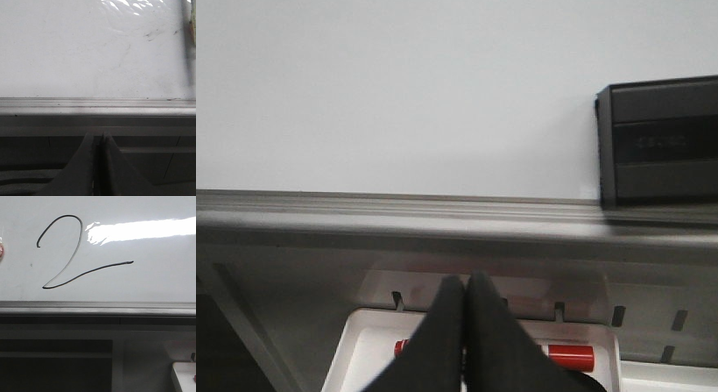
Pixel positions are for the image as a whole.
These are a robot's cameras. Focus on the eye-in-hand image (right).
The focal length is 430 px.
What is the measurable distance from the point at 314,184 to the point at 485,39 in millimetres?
117

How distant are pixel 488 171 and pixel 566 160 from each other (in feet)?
0.127

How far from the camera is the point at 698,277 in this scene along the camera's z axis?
0.236 meters

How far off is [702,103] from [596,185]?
0.199 ft

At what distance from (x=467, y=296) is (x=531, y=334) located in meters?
0.243

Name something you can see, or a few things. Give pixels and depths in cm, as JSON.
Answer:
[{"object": "black eraser", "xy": [671, 149], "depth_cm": 16.6}, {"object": "white tray", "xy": [373, 339], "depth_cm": 33.3}]

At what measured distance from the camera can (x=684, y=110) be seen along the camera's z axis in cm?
16.3

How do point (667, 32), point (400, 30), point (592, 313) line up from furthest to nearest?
1. point (592, 313)
2. point (400, 30)
3. point (667, 32)

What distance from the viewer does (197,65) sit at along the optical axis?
0.239m

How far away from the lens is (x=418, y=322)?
33.7 centimetres

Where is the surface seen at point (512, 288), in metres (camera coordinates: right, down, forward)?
(0.041, 0.067, 0.314)

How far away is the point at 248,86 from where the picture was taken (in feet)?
0.769

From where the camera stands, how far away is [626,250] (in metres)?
0.194

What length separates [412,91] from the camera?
0.721ft

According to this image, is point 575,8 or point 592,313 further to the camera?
point 592,313

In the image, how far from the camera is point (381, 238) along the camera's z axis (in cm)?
22.0

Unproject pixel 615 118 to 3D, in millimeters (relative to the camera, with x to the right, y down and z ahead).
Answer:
(62, -31, 168)

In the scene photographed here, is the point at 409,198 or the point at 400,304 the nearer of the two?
the point at 409,198
